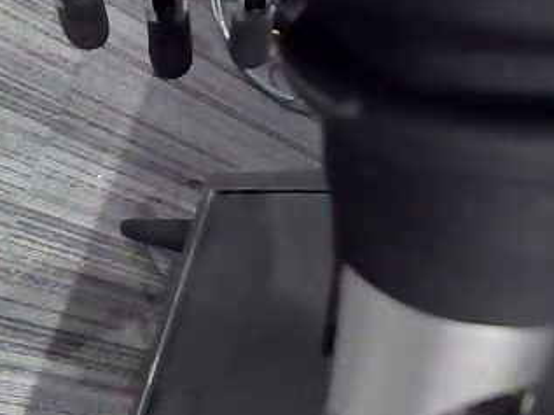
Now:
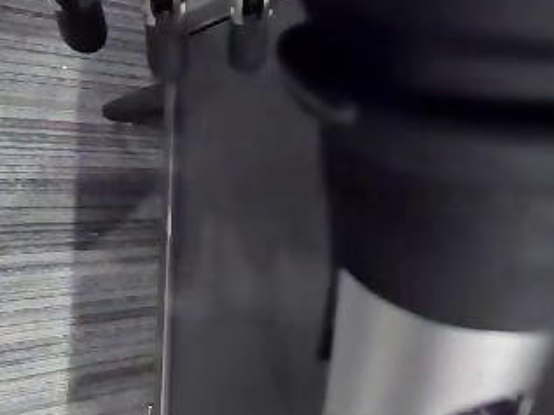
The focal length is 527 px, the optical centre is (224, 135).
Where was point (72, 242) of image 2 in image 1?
[47, 350]
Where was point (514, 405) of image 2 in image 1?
on the gripper
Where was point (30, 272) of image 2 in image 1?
out of view
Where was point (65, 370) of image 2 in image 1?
out of view
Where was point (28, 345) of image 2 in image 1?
out of view
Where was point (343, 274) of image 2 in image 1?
on the gripper
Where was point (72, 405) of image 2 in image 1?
out of view
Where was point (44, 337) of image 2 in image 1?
out of view
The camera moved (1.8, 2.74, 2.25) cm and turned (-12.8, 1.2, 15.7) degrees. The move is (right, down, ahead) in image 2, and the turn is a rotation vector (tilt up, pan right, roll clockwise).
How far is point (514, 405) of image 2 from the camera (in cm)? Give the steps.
Match in image 1: it moves with the camera, so can't triangulate
Estimated depth ≈ 8.0 cm
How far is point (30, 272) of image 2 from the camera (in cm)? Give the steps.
Match in image 1: out of view, so can't triangulate
Estimated depth ≈ 59.3 cm
